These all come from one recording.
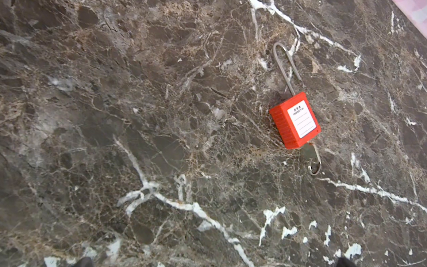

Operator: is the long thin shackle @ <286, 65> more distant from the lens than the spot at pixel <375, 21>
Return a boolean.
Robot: false
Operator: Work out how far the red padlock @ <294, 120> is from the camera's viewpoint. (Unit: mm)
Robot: about 252 mm
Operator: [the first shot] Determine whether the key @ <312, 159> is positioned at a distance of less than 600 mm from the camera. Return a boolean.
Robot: true
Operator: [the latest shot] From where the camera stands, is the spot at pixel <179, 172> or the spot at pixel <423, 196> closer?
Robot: the spot at pixel <179, 172>
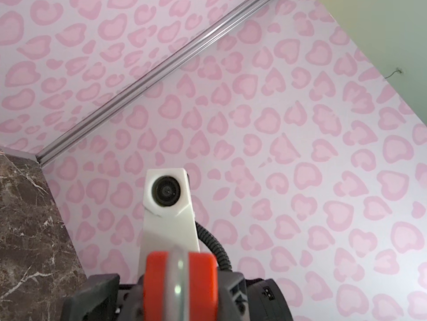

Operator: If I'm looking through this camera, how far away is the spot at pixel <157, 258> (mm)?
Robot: about 90 mm
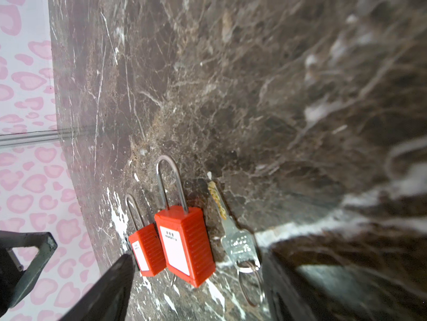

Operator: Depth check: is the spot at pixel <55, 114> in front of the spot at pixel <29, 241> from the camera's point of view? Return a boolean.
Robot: false
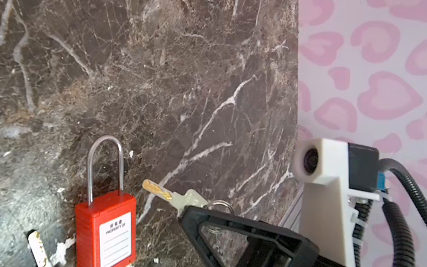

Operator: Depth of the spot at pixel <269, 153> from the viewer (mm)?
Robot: about 458 mm
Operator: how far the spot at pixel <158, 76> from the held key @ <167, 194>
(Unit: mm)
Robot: about 85 mm
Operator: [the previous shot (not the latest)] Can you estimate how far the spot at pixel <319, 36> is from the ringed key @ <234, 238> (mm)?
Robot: about 101 mm
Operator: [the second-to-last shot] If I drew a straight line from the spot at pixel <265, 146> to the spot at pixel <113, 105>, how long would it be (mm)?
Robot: about 195 mm
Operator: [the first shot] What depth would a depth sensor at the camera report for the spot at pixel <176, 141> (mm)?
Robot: about 216 mm
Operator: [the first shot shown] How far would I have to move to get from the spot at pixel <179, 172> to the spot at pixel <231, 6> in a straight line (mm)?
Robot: about 174 mm
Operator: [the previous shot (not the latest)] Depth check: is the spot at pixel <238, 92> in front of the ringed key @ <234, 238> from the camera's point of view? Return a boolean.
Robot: true
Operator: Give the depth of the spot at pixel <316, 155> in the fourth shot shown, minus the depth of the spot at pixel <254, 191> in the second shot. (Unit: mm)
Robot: -578 mm
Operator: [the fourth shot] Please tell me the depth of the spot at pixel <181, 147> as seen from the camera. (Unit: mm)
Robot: about 274 mm
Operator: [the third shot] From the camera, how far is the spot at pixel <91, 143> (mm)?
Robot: about 312 mm
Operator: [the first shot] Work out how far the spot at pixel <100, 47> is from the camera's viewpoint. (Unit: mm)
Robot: about 200 mm
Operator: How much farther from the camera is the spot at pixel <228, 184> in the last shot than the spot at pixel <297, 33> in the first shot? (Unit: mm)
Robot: 63 mm
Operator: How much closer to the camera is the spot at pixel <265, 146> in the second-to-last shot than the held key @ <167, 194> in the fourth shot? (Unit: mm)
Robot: 139 mm
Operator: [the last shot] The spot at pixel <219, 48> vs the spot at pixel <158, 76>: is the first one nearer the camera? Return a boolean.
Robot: false
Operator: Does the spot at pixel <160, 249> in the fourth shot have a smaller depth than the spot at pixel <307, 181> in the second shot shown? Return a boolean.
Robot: true
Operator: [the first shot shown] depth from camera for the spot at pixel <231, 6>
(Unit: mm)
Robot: about 263 mm
